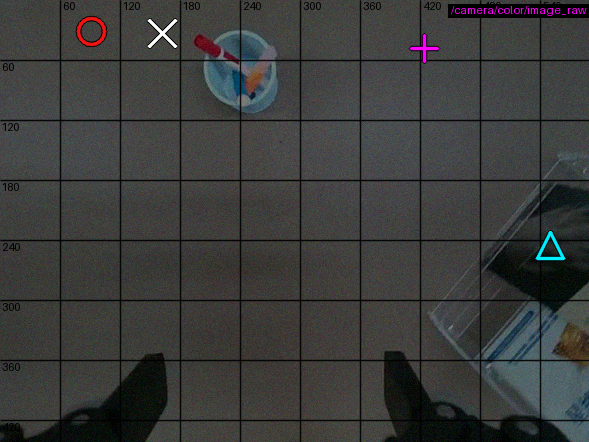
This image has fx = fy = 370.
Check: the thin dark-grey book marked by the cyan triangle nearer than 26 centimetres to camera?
No.

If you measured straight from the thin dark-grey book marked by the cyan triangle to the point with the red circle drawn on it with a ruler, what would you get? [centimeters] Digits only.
72.8

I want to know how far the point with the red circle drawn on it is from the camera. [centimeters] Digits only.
55.9

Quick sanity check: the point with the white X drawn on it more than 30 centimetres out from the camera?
Yes.

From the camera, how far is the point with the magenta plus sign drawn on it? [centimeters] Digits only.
53.7

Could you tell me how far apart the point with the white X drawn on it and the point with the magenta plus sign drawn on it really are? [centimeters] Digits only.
38.8

